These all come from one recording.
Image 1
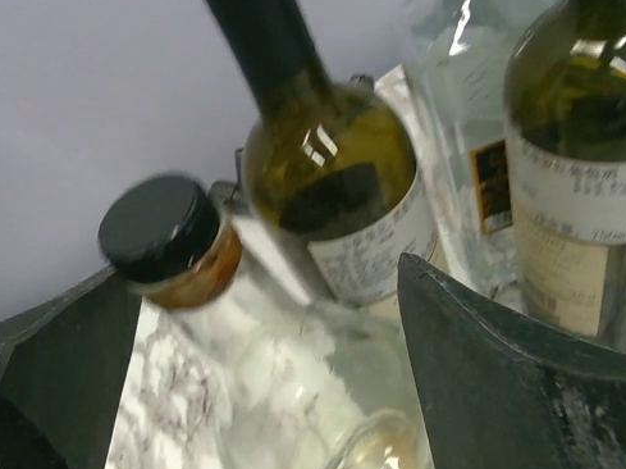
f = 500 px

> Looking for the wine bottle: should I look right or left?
right
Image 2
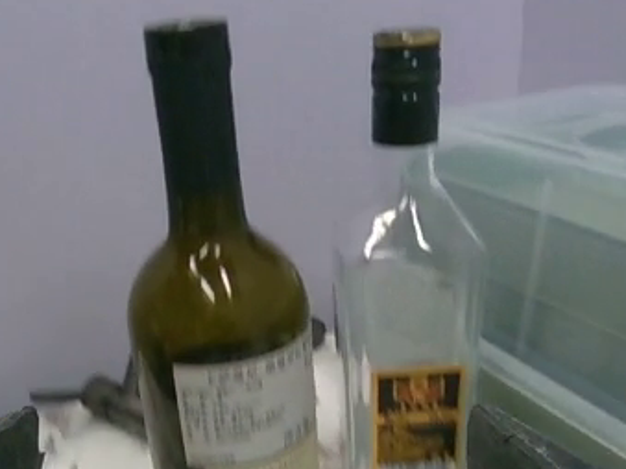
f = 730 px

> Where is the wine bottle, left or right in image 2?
left
